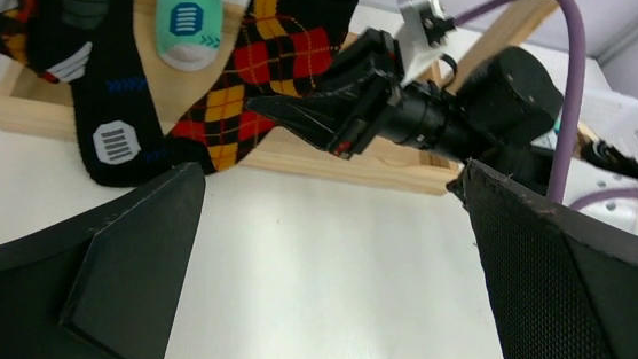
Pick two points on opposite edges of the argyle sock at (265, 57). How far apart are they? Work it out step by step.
Physical span ≈ 7.3 cm
Edges: (236, 42), (317, 83)
Apparent span = √((317 - 236)² + (83 - 42)²) = 91 px
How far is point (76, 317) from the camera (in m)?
0.08
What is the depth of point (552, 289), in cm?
8.9
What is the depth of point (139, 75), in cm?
46.9
